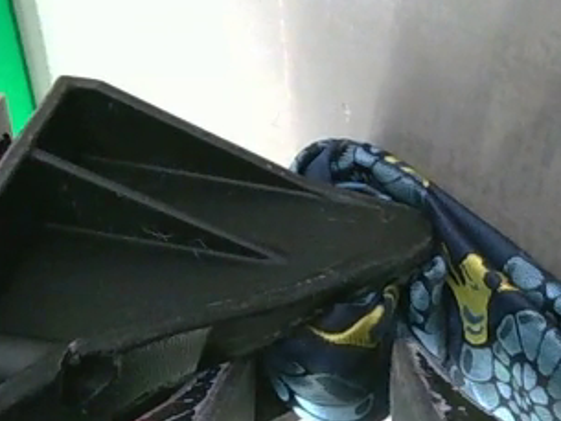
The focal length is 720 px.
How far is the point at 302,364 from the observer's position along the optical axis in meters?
0.134

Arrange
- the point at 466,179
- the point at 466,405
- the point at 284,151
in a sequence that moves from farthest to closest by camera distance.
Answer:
the point at 284,151 > the point at 466,179 > the point at 466,405

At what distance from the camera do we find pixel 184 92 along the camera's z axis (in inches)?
10.03

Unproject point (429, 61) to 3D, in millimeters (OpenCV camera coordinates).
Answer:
(30, -30, 144)

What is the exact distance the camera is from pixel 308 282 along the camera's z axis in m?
0.135

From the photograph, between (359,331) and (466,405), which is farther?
(359,331)

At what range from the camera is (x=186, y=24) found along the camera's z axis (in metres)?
0.235

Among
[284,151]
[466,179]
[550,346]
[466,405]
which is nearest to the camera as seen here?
[466,405]

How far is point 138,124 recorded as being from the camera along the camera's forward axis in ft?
0.508

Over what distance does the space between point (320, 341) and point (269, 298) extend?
1.3 cm

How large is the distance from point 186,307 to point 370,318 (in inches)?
1.35

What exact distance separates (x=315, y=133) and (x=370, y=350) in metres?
0.073

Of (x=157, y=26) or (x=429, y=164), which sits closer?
(x=429, y=164)

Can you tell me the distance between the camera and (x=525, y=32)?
0.121 meters

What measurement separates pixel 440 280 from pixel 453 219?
0.013 meters

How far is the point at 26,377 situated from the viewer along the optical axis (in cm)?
10.0

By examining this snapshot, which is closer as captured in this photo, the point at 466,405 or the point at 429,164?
the point at 466,405

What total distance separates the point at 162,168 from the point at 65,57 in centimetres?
22.9

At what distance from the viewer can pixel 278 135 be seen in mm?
207

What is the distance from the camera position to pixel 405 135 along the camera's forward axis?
0.158m

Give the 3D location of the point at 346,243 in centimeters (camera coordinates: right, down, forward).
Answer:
(1.3, 0.7, 14.5)

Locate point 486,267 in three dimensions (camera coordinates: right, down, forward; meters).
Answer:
(0.040, 0.011, 0.138)

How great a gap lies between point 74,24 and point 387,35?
0.218 m
